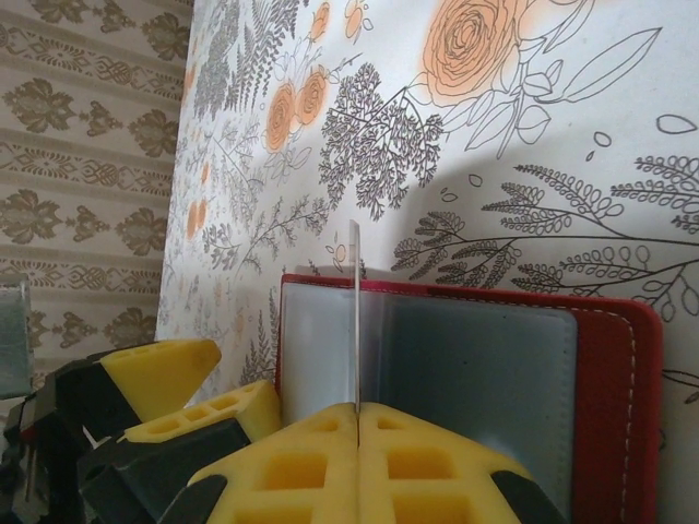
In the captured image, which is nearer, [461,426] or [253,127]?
[461,426]

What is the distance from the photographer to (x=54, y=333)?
21.55 inches

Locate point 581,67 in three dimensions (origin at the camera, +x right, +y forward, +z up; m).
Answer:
(0.052, 0.095, 0.044)

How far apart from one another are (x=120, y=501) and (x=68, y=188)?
21.37 inches

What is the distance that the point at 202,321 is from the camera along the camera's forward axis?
354 millimetres

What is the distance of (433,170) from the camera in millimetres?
134

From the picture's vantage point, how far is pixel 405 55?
0.152 metres

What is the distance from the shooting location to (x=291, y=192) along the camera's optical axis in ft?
0.740

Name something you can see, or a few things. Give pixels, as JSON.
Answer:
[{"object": "credit card", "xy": [355, 317]}]

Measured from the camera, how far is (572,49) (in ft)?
0.320

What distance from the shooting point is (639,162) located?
8.3 cm

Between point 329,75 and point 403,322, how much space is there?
0.447 feet

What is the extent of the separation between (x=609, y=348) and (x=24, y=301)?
0.178m

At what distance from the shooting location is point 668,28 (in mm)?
81

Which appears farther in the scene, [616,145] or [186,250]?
[186,250]

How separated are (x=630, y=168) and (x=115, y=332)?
2.115 ft

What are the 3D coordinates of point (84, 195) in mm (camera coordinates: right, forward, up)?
(-356, 561, 87)

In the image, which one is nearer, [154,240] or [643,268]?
[643,268]
